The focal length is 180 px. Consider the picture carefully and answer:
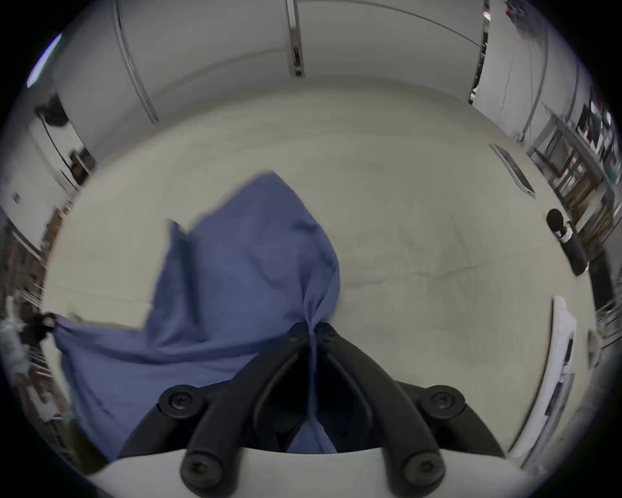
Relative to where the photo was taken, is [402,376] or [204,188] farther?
[204,188]

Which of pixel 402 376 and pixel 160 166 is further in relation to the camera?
pixel 160 166

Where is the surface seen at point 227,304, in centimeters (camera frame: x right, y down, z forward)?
(-6.8, 4.5, 13.7)

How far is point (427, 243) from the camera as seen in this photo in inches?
6.34

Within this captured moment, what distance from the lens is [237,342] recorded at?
4.86 inches

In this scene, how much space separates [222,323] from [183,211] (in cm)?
18.3

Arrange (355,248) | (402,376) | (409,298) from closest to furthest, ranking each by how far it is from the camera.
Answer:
(402,376), (409,298), (355,248)

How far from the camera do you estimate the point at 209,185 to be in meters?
0.239

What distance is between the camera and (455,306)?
0.427 feet

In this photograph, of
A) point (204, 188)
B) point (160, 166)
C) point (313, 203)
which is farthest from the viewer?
point (160, 166)

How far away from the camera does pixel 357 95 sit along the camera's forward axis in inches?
14.76

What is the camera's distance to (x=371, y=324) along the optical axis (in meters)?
0.136

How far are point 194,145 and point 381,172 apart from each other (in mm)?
409

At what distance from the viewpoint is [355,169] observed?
0.705 ft

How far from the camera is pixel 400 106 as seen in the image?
1.070 feet

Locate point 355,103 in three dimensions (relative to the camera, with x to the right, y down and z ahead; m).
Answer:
(0.104, -0.343, 0.340)

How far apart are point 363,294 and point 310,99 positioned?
18.81 inches

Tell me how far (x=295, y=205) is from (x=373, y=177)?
110mm

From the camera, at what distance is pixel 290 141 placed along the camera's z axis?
0.864 feet

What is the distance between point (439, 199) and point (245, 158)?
281mm

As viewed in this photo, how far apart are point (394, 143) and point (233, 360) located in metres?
0.342

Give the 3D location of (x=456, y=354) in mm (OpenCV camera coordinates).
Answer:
(127, 92, 111)

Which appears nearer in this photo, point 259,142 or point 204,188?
point 204,188
